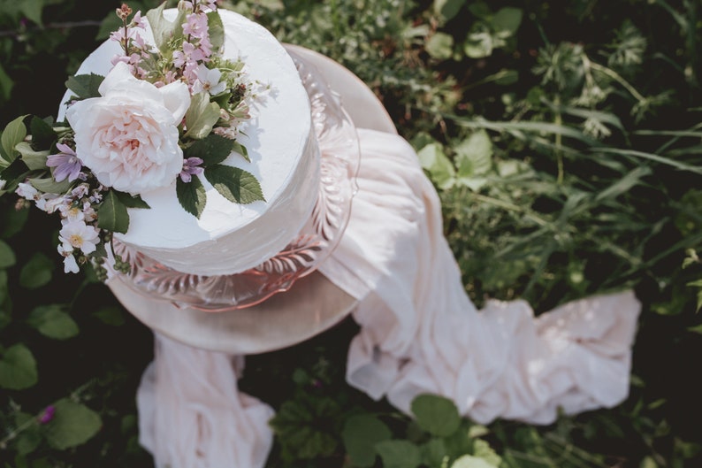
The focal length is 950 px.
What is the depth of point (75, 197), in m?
0.705
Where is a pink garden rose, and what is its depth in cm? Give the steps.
Pixel: (131, 132)
Edges: (125, 64), (136, 193)
Size in pixels = sqrt((136 - 125)^2 + (193 - 64)^2) = 129 px
True size: about 9.2 cm
Depth = focal length * true size / size in pixels = 950 * 9.2 / 129 = 67.8 cm
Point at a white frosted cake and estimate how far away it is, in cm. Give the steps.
Pixel: (269, 164)
Edges: (202, 272), (277, 42)
Size in pixels = sqrt((277 - 202)^2 + (272 - 42)^2) = 242 px
True size: about 19.7 cm
Depth = focal length * true size / size in pixels = 950 * 19.7 / 242 = 77.3 cm
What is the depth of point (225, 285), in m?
0.927
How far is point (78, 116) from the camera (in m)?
0.674
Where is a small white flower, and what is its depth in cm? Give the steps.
Pixel: (79, 236)
Edges: (58, 232), (99, 241)
Size in pixels = sqrt((99 - 58)^2 + (241 - 232)^2) = 42 px
True size: about 3.1 cm
Depth = focal length * true size / size in pixels = 950 * 3.1 / 42 = 70.1 cm
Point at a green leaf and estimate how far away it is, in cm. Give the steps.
Pixel: (234, 184)
Edges: (205, 169), (264, 198)
Size in pixels = sqrt((264 - 205)^2 + (198 - 169)^2) = 66 px
True size: about 5.2 cm
Depth = focal length * true size / size in pixels = 950 * 5.2 / 66 = 74.8 cm
